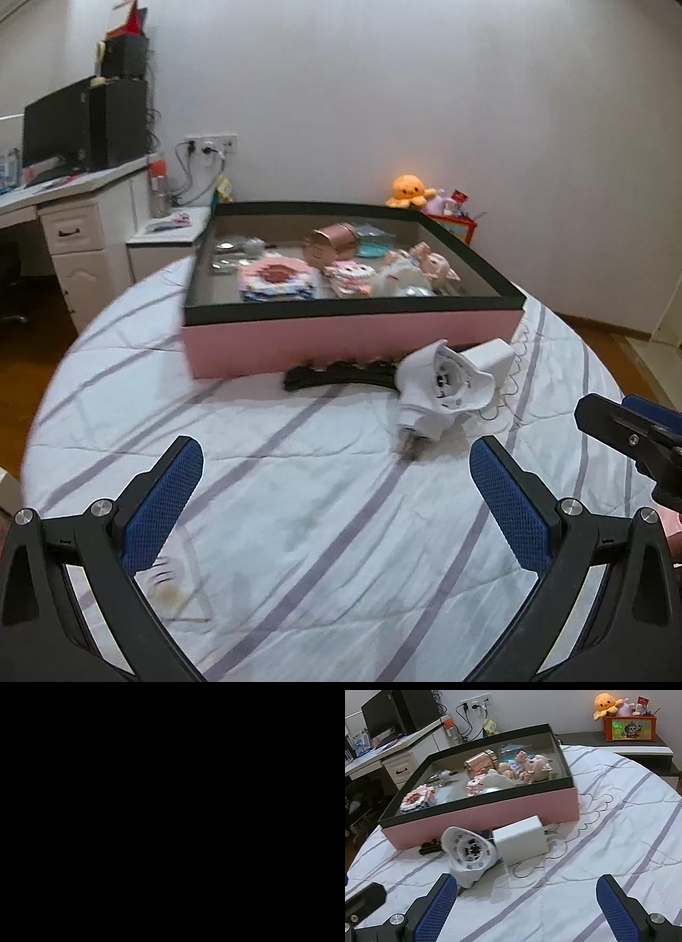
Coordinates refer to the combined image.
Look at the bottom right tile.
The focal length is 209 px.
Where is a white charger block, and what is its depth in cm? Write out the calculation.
Pixel: (524, 839)
Endpoints: (498, 849), (544, 833)
Apparent size = sqrt((544 - 498)^2 + (849 - 833)^2) = 49 px
Actual size: about 5.0 cm
Distance = focal length * actual size / apparent size = 209 * 5.0 / 49 = 21.3 cm
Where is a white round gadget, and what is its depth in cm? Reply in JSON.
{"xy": [470, 853], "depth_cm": 20.7}
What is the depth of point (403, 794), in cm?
32.3
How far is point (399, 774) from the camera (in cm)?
117.3
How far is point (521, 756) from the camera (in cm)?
30.2
